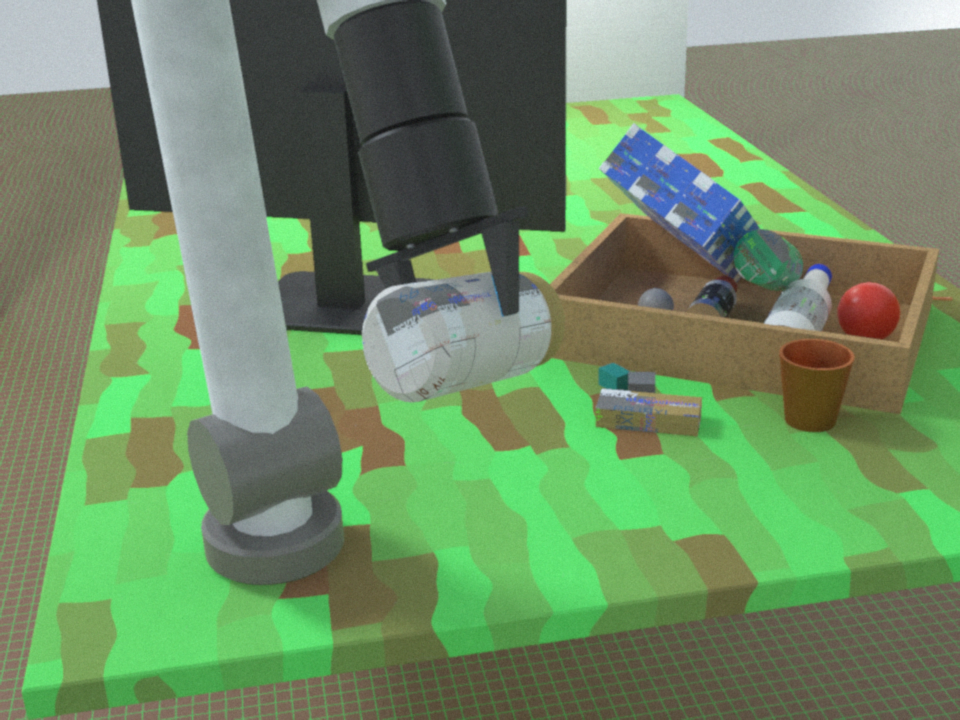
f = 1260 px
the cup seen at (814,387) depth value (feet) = 4.1
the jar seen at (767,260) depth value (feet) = 4.5
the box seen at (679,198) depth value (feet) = 4.6
